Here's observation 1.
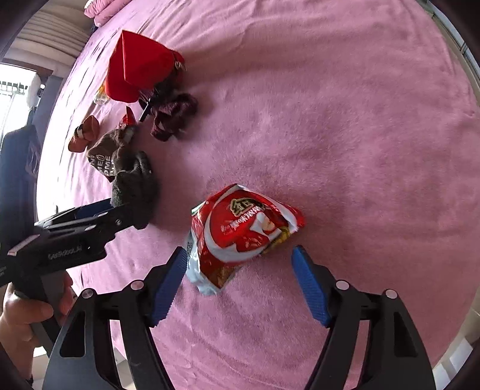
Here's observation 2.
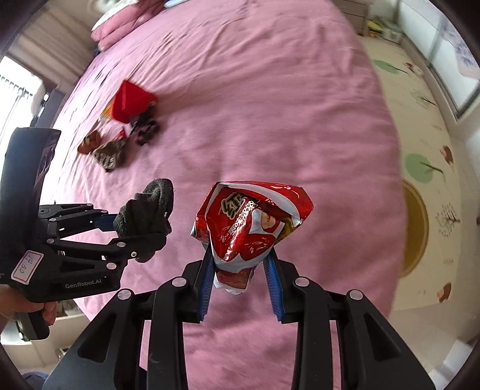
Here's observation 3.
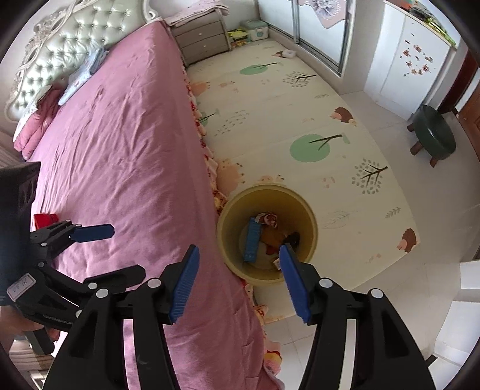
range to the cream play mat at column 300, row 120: 0.888 metres.
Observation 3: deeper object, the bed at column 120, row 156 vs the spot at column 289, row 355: The spot at column 289, row 355.
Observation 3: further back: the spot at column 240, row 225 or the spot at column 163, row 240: The spot at column 240, row 225.
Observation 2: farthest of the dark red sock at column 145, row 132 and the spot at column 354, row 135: The dark red sock at column 145, row 132.
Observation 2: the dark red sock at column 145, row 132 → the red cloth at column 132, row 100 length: 0.074 metres.
